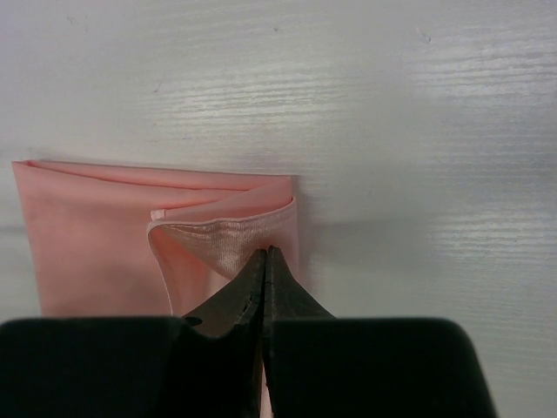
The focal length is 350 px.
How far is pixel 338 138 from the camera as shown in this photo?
0.159 metres

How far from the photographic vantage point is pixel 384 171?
15.8 centimetres

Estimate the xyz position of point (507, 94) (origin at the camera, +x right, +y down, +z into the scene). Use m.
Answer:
(0.091, -0.047, 0.137)

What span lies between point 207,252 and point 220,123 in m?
0.064

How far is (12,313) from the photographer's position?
25.5 centimetres

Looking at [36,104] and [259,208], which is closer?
[259,208]

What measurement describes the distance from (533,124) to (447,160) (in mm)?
34

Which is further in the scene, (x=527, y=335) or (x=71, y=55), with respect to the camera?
(x=71, y=55)

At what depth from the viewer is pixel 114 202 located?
0.190m

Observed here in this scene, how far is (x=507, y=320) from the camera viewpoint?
0.532 feet

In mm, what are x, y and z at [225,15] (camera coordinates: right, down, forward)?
(-25, -90, 157)

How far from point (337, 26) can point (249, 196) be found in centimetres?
8.4

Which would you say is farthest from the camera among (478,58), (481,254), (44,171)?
(44,171)

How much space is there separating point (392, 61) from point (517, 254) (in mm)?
102

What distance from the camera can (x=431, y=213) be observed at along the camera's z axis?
158 mm

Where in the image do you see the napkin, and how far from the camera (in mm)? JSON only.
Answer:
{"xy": [97, 234], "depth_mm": 201}

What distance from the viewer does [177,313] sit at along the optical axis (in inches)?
7.75

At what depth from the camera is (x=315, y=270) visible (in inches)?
7.13
